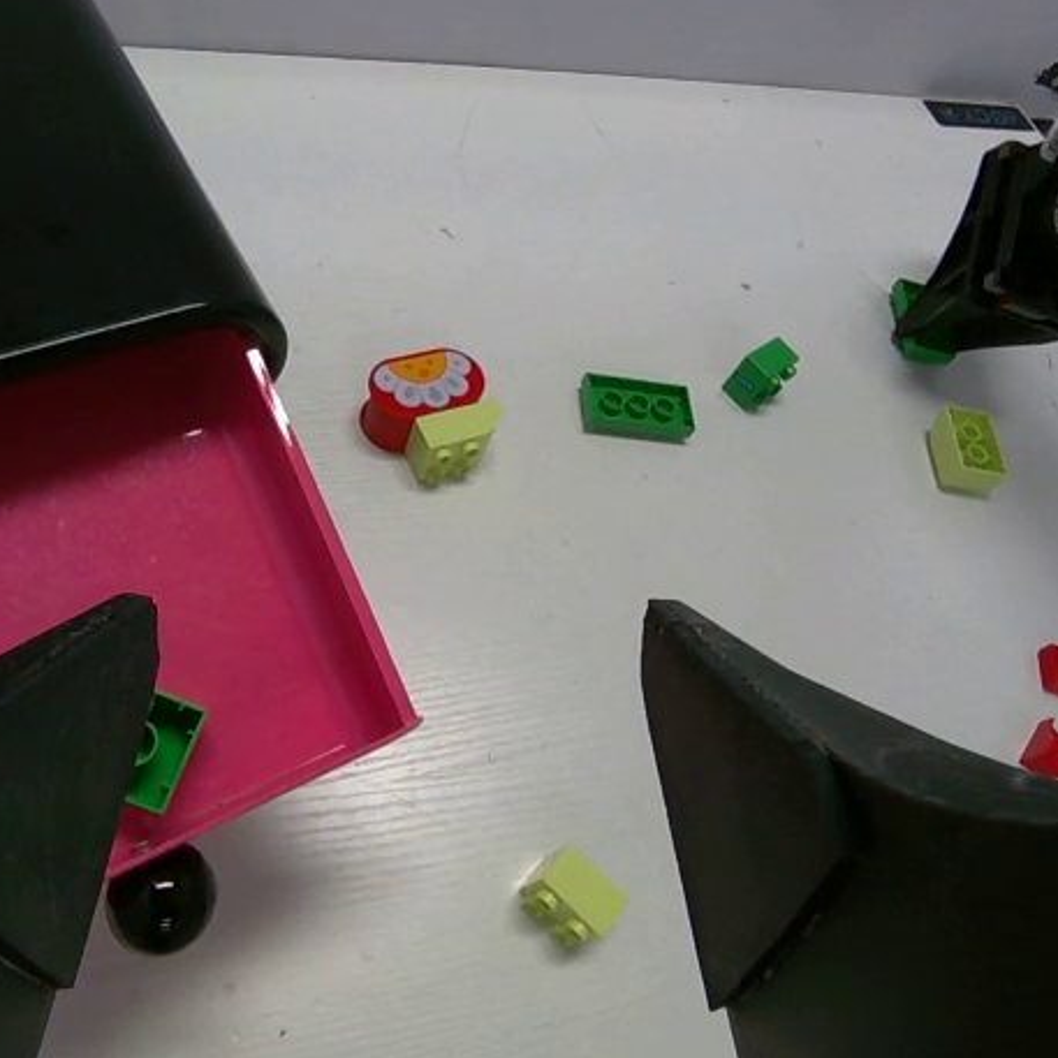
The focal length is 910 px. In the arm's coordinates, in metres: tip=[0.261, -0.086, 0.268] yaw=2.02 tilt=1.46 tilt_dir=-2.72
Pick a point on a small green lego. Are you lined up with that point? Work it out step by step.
Small green lego: at (621, 408)
Spot straight below the gripper: (265, 899)
Offset right in the picture ≈ 0.174 m
Offset up in the picture ≈ 0.267 m
Picture right, in the arm's axes = (cos(yaw), sin(yaw)) = (cos(2.02), sin(2.02)) = (-0.434, 0.901)
Picture up, in the arm's axes = (-sin(yaw), cos(yaw)) = (-0.901, -0.434)
Move = offset right × picture right + offset up × picture up = 0.174 × (-0.434, 0.901) + 0.267 × (-0.901, -0.434) = (-0.316, 0.041) m
Target = tip + move = (0.261, -0.086) + (-0.316, 0.041) = (-0.055, -0.045) m
Length of the move = √((-0.316)² + 0.041²) = 0.319 m
Lined up (within 0.02 m)? 0.319 ≥ 0.02, so no
